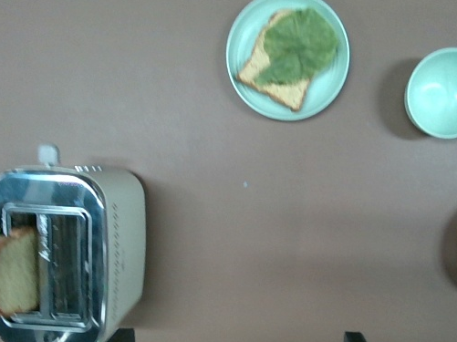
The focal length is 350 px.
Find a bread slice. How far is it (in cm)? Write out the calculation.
Position in the image: (8, 272)
Opposite edges: (7, 237), (10, 314)
Apparent span = sqrt((10 - 7)**2 + (314 - 237)**2) = 77 px
Real span ~ 9.7 cm
Depth = focal length * real span / apparent span = 350 * 9.7 / 77 = 44.1 cm
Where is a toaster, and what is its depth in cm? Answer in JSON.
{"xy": [86, 211], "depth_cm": 44.3}
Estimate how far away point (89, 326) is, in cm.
46.5
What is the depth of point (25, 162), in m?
0.605
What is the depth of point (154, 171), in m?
0.609
